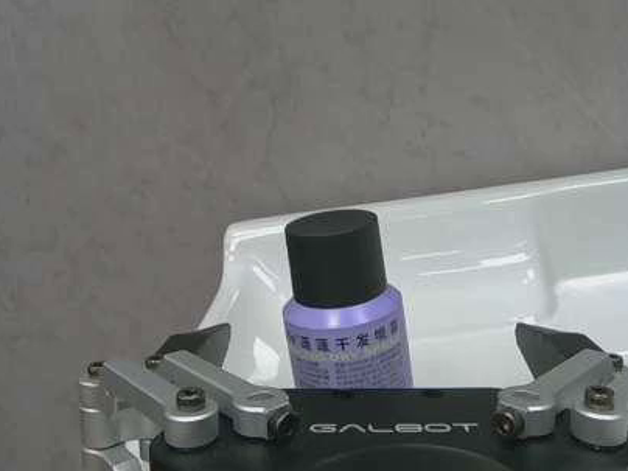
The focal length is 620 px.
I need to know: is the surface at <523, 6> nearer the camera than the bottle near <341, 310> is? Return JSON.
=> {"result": false}
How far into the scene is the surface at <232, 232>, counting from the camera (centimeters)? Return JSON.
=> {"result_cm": 44.7}
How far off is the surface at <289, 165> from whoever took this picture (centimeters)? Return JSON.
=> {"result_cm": 45.8}
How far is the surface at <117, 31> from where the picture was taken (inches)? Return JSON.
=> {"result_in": 17.4}
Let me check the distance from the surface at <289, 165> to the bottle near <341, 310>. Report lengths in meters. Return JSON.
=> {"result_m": 0.261}
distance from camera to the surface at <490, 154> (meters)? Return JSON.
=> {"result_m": 0.439}
